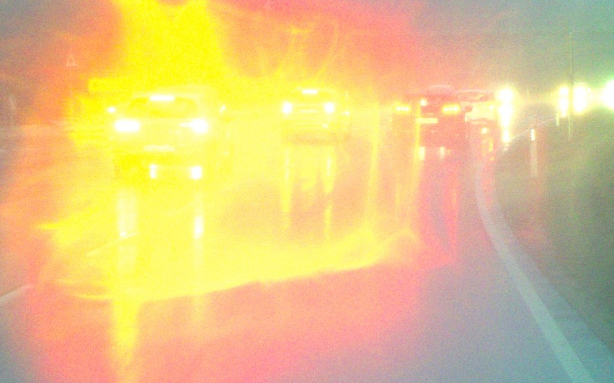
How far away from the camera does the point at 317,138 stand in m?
59.6

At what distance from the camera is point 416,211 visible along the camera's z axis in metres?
47.2

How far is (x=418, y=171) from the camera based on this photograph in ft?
155

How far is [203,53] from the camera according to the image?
75216mm

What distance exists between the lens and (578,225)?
2544 centimetres

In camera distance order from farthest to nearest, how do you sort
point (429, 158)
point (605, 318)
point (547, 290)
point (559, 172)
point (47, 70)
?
point (47, 70) > point (429, 158) > point (559, 172) > point (547, 290) > point (605, 318)

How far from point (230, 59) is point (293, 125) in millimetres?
16246

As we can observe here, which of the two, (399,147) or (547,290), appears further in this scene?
(399,147)

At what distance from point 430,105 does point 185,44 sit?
95.7ft

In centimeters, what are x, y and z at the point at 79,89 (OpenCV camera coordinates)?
(-820, -366, 7517)

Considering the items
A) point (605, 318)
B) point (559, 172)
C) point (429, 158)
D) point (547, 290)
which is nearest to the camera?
point (605, 318)

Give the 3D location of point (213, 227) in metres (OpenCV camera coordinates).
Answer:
(-1.60, 0.61, 35.38)

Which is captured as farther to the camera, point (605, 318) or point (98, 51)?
point (98, 51)

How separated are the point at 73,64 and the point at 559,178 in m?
42.6

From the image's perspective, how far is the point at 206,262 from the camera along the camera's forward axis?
116 ft

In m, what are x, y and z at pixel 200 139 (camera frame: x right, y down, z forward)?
(-1.81, -0.89, 35.32)

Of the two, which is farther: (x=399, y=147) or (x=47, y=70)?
(x=47, y=70)

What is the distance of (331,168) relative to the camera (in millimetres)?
59717

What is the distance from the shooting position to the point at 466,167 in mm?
47114

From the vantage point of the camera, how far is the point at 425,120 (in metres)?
47.0

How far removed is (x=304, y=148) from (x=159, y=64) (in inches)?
660

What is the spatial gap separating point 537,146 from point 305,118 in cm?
2508

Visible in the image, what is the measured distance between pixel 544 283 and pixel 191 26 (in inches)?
2310
